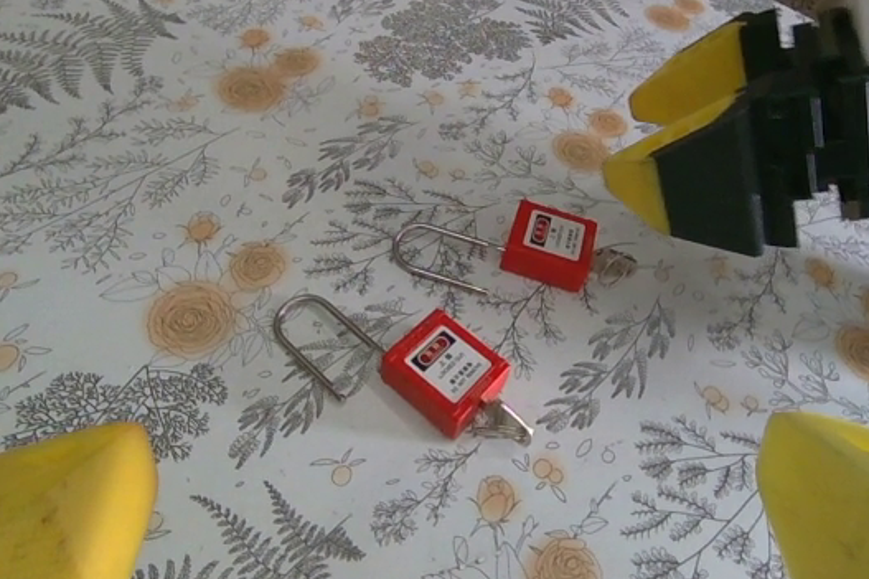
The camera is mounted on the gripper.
[INFO] sideways alignment to the padlock seen at (x=441, y=367): left by 0.4 cm
[INFO] the padlock seen at (x=441, y=367) approach-axis distance ahead of gripper: 15.7 cm
